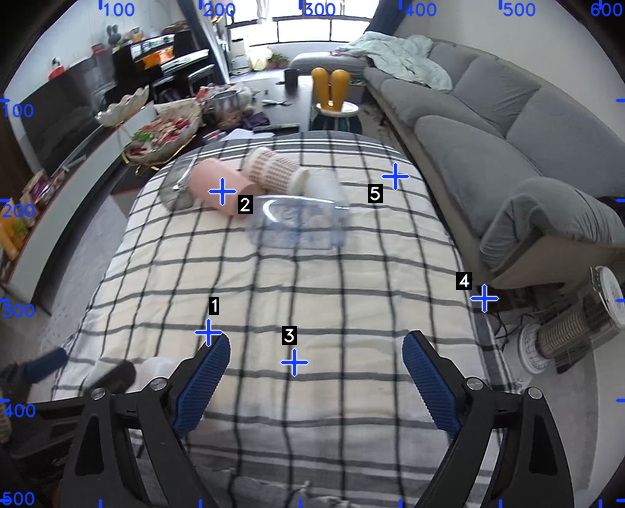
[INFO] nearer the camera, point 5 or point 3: point 3
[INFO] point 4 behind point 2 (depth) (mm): 467
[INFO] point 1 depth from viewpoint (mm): 261
